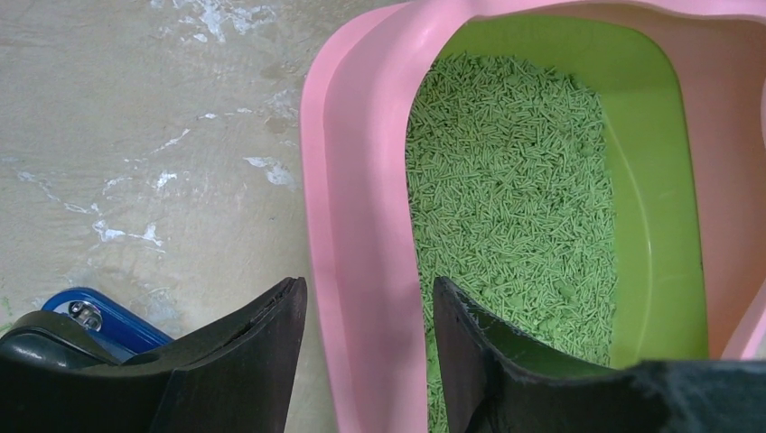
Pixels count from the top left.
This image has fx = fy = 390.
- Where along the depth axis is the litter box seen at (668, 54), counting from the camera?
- roughly 26.2 cm
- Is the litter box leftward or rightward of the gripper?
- right
